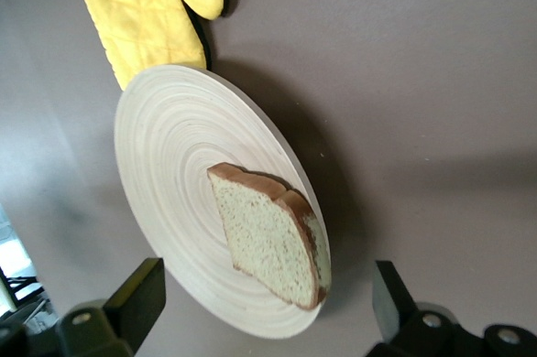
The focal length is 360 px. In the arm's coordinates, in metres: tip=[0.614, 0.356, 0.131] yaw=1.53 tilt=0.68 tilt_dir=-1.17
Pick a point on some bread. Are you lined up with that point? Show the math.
Bread: pixel (271, 238)
Where the gripper would land if lowered straight down: (387, 161)
Gap right in the picture ~ -0.079 m
Gap up in the picture ~ -0.077 m
Picture right, in the arm's axes = (cos(yaw), sin(yaw)) = (cos(1.53), sin(1.53)) = (0.041, 0.999)
Picture up, in the arm's axes = (-sin(yaw), cos(yaw)) = (-0.999, 0.041)
Move = gap right * picture right + gap up * picture up = -0.079 * (0.041, 0.999) + (-0.077) * (-0.999, 0.041) = (0.074, -0.082) m
New position = tip + move = (0.614, 0.356) + (0.074, -0.082) = (0.688, 0.274) m
Length of the move = sqrt(0.074**2 + (-0.082)**2) = 0.110 m
Lined up (within 0.02 m)? 0.110 >= 0.02, so no
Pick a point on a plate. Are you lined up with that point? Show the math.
Plate: pixel (183, 156)
Where the gripper would land if lowered straight down: (387, 161)
Gap right in the picture ~ -0.239 m
Gap up in the picture ~ -0.056 m
Picture right, in the arm's axes = (cos(yaw), sin(yaw)) = (cos(1.53), sin(1.53)) = (0.041, 0.999)
Picture up, in the arm's axes = (-sin(yaw), cos(yaw)) = (-0.999, 0.041)
Move = gap right * picture right + gap up * picture up = -0.239 * (0.041, 0.999) + (-0.056) * (-0.999, 0.041) = (0.046, -0.241) m
New position = tip + move = (0.614, 0.356) + (0.046, -0.241) = (0.660, 0.115) m
Length of the move = sqrt(0.046**2 + (-0.241)**2) = 0.245 m
Lined up (within 0.02 m)? 0.245 >= 0.02, so no
